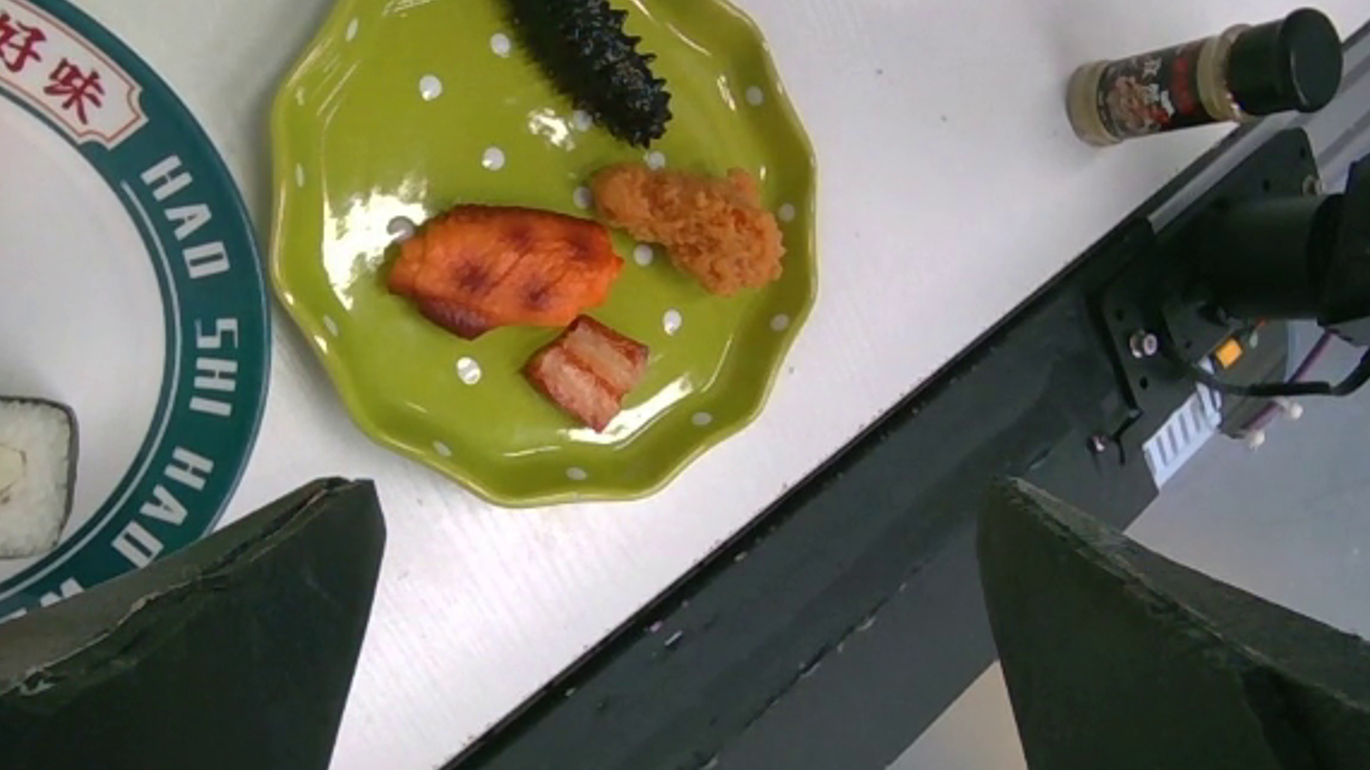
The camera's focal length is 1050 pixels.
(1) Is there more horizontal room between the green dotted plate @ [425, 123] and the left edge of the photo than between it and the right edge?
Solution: no
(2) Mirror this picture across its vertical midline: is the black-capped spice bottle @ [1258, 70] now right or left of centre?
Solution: left
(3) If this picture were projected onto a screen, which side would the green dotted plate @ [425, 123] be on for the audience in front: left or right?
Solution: left
